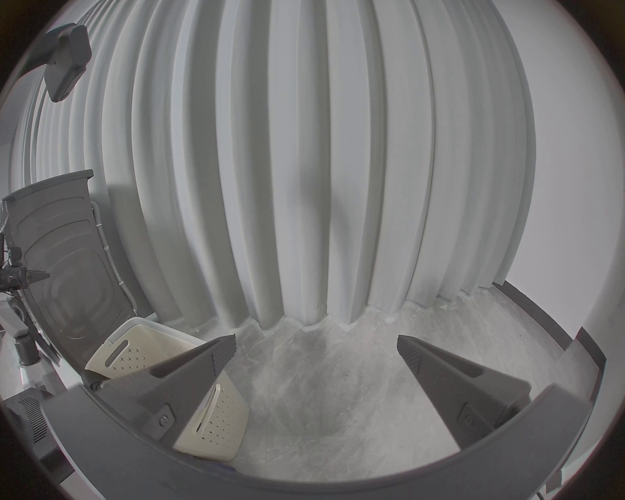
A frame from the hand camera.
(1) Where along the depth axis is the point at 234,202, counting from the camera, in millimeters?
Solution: 535
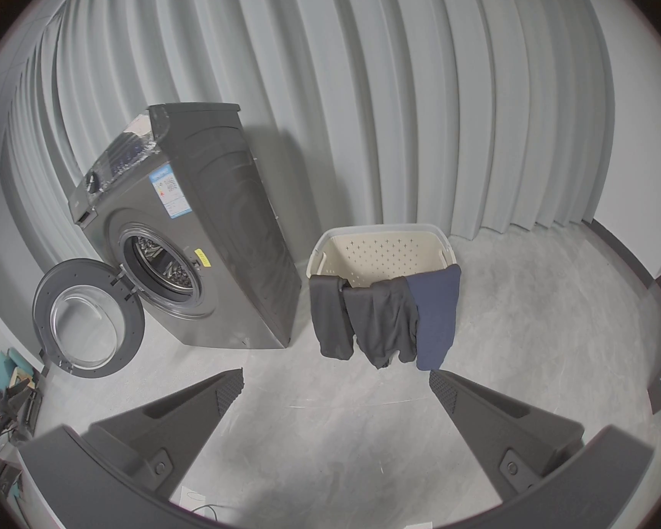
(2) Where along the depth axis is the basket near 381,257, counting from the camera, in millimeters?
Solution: 705
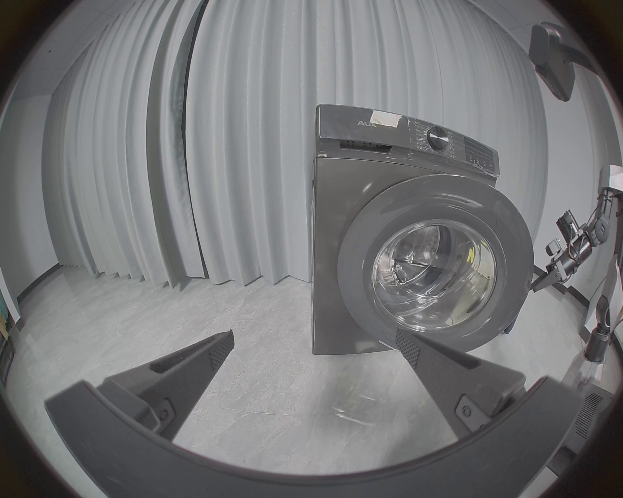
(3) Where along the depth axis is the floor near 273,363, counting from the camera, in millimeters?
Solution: 598
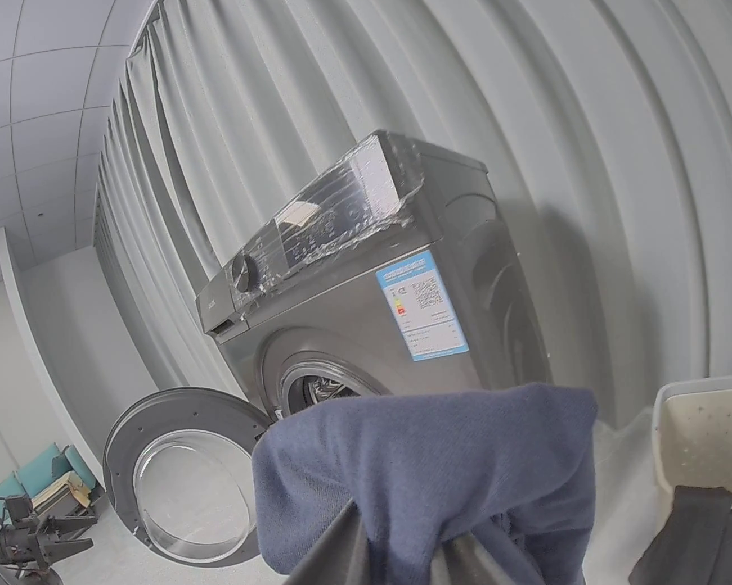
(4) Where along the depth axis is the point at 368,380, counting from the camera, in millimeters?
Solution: 395
